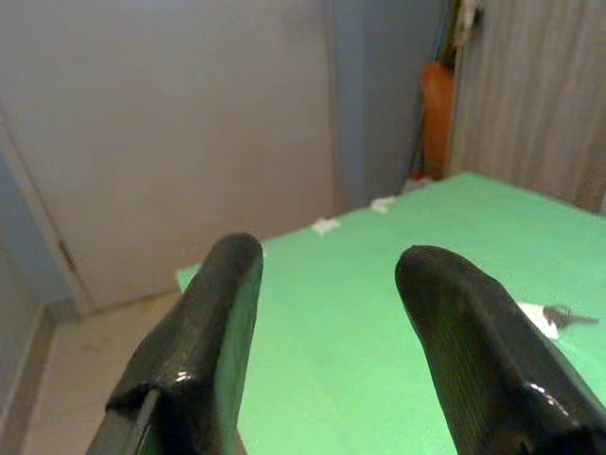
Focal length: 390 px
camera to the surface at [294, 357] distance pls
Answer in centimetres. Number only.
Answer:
38.9
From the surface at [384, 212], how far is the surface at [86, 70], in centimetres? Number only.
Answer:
75.4
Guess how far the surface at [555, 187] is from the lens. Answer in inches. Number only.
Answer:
31.7
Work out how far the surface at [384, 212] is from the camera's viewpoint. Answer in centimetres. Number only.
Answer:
64.2
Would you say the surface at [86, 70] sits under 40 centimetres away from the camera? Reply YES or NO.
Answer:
NO
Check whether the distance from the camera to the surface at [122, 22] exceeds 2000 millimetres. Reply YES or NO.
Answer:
NO
